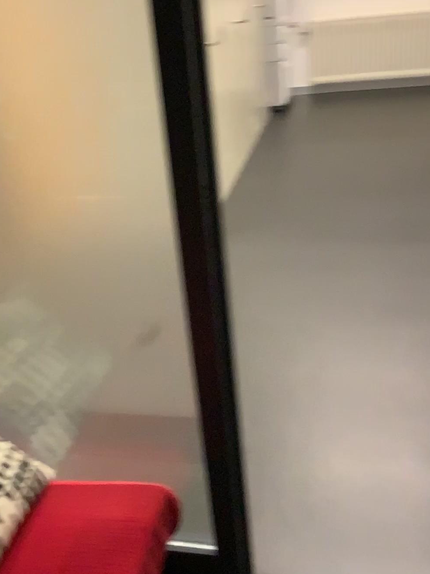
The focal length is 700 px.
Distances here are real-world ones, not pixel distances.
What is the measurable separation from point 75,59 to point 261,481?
134cm

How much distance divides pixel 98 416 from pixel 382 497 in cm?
86

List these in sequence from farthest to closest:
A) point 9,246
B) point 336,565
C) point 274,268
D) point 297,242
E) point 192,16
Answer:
point 297,242 → point 274,268 → point 336,565 → point 9,246 → point 192,16

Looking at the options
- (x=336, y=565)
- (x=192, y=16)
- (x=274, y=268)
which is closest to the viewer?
(x=192, y=16)

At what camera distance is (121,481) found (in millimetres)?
1670

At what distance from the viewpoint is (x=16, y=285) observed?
1.59 meters

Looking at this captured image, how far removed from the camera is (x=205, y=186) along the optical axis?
1320mm

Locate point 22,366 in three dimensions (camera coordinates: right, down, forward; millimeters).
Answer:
(-484, 201, 1737)

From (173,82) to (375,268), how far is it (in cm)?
232

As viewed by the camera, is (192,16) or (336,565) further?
(336,565)

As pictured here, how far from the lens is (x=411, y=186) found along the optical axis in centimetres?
440

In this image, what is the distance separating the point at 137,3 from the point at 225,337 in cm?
67

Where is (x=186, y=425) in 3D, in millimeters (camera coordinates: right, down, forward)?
(-74, 355, 1780)

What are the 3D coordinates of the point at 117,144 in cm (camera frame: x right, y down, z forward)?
(-19, -28, 136)

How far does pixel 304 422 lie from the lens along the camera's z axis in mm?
2373

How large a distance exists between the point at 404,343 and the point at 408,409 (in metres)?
0.43

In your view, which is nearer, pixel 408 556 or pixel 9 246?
pixel 9 246

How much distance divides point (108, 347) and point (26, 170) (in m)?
0.46

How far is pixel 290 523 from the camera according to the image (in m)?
1.97

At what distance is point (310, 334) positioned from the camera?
9.49ft

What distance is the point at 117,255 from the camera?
4.84 ft

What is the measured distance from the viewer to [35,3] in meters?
1.27

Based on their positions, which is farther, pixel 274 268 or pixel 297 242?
pixel 297 242
